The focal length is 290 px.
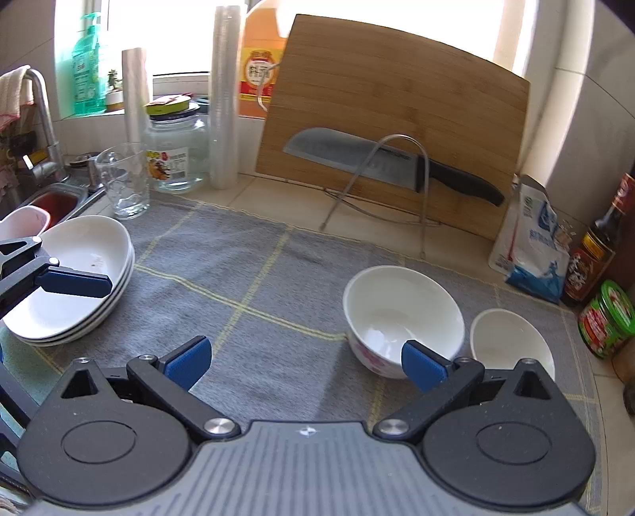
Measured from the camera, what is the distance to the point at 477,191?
0.327 meters

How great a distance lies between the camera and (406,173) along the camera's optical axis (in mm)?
348

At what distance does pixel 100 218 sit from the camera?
11.68 inches

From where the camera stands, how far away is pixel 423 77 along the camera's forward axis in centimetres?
30.7

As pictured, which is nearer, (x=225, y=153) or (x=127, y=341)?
(x=127, y=341)

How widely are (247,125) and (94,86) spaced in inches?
18.09

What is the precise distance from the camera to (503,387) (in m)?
0.066

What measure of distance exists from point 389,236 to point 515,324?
218 mm

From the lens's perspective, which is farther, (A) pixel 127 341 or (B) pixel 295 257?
(B) pixel 295 257

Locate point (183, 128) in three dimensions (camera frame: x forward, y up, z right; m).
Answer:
(0.386, 0.220, -0.189)

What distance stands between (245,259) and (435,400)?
0.299m

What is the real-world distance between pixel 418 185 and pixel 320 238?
0.480 ft

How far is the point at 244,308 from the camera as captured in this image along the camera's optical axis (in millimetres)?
294

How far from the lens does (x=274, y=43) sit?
0.352 m

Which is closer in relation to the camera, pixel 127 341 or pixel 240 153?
pixel 127 341

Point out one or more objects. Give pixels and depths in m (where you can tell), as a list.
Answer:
- glass cup (125, 186)
- sink (51, 202)
- green-lidded jar (607, 317)
- grey cloth mat (258, 277): 0.326 m
- knife (377, 162): 0.352 m
- bamboo cutting board (397, 111): 0.331 m

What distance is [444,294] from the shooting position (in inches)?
10.37

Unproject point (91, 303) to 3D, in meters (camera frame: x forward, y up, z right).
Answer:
(0.256, -0.034, -0.233)
